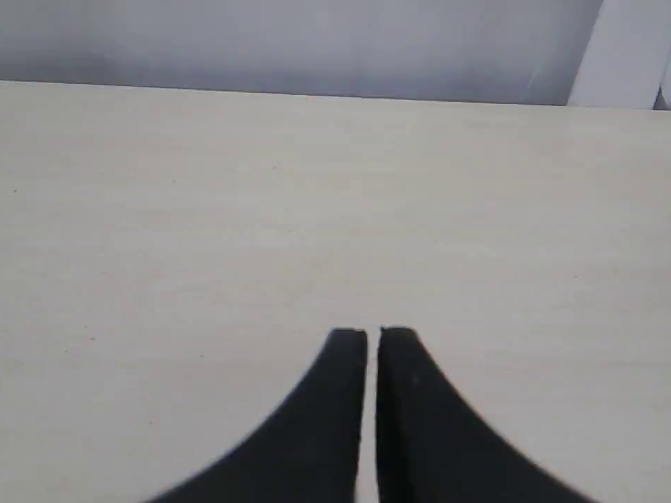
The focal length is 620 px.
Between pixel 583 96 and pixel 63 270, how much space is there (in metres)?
0.577

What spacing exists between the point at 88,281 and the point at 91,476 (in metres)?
0.146

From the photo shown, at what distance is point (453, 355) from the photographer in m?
0.363

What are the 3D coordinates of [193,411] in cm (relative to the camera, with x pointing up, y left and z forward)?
(-8.1, 7.1, 32.2)

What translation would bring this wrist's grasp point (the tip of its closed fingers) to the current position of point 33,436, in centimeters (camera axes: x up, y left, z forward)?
(-6.4, 15.0, 18.5)

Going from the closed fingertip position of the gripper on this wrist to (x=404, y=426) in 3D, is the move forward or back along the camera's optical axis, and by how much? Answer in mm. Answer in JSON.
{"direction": "back", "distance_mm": 40}

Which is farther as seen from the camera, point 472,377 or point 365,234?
point 365,234

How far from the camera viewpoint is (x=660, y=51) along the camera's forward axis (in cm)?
66.7

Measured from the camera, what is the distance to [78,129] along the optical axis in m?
0.579

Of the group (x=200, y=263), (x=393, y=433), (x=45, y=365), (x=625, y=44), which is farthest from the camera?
(x=625, y=44)

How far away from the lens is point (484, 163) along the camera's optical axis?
0.567m

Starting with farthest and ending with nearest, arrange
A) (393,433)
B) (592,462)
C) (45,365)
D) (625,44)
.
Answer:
1. (625,44)
2. (45,365)
3. (592,462)
4. (393,433)

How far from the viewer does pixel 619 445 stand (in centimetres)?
31.6

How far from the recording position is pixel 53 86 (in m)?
0.658

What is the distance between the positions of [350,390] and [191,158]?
1.580 ft

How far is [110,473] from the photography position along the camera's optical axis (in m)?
0.292

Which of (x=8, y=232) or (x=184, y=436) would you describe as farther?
(x=8, y=232)

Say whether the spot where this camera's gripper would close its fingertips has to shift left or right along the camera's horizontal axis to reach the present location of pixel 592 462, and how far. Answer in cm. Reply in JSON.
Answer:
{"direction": "right", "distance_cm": 11.9}

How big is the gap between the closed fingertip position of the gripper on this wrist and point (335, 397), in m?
0.034

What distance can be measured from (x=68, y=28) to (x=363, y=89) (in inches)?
12.52

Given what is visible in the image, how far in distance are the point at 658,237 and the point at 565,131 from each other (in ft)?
0.638

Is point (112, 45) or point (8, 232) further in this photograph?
point (112, 45)

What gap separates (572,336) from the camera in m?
0.382

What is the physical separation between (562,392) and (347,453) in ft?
0.983

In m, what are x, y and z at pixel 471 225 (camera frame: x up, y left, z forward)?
(0.020, -0.105, 0.479)

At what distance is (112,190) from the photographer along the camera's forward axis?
0.495 metres

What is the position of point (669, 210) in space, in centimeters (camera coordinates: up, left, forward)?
(3.4, -27.8, 51.3)
